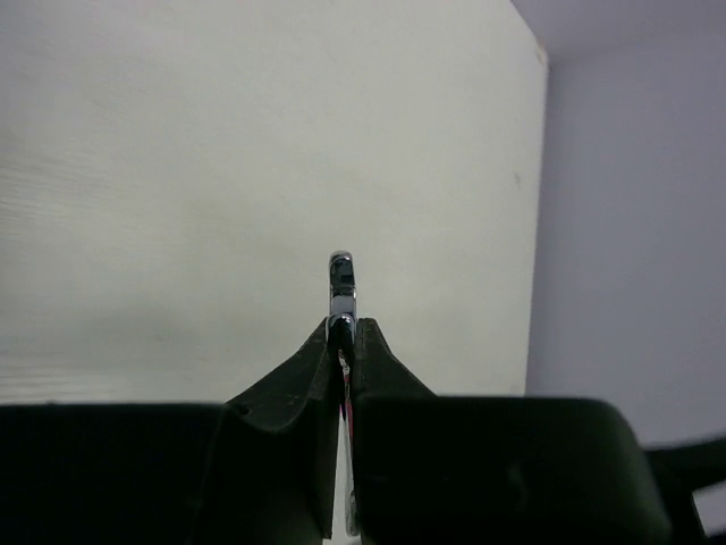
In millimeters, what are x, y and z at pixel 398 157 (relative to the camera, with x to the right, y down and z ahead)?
(34, -125, 456)

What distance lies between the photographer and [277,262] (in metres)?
0.341

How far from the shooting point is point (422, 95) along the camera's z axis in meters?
0.486

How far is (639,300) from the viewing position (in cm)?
70.3

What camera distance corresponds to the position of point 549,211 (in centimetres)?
80.5

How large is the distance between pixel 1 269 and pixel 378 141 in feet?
1.036

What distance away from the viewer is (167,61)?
27.0 centimetres

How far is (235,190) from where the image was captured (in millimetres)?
311

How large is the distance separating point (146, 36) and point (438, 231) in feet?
1.144

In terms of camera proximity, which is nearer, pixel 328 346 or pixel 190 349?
pixel 328 346

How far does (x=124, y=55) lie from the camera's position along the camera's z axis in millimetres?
252

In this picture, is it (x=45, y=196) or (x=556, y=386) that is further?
(x=556, y=386)

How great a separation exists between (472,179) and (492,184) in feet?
0.212

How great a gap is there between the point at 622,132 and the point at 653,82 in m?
0.088

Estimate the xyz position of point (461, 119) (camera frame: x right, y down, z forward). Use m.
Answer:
(0.119, -0.199, 0.555)

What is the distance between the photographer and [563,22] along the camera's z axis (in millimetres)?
690

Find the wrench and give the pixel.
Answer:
(342, 284)

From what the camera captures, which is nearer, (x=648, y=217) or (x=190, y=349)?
(x=190, y=349)
